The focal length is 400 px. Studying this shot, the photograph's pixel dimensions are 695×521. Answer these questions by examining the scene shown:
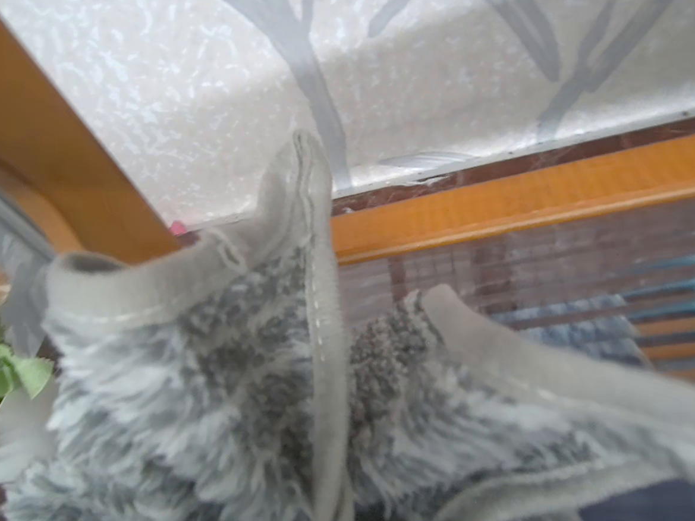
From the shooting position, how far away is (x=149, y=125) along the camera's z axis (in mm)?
411

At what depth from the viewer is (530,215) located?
0.490 feet

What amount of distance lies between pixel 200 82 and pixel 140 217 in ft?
0.893

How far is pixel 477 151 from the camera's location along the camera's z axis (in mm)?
423

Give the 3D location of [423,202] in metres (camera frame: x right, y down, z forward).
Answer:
(0.029, -0.021, 0.164)

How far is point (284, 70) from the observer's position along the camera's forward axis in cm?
37.9

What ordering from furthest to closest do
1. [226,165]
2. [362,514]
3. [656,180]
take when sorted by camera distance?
1. [226,165]
2. [656,180]
3. [362,514]

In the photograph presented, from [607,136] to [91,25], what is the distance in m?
0.466

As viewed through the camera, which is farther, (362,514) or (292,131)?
(292,131)

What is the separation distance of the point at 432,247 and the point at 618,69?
331mm

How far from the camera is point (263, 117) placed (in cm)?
40.9

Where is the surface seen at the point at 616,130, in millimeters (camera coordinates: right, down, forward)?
(240, -108, 388)

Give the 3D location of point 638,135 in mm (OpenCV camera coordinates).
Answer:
(251, -100, 374)

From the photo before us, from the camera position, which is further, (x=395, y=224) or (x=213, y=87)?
(x=213, y=87)

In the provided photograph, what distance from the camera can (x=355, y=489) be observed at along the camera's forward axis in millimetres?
77

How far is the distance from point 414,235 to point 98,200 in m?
0.119

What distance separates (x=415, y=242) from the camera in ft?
0.515

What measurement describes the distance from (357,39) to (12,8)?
29.3 cm

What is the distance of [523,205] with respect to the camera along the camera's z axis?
0.151m

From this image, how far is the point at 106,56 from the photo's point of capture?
36.3 centimetres

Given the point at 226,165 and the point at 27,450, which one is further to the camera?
the point at 226,165

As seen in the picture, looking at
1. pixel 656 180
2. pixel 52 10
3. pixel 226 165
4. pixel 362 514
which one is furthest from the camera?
pixel 226 165

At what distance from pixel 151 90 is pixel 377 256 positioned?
341 mm
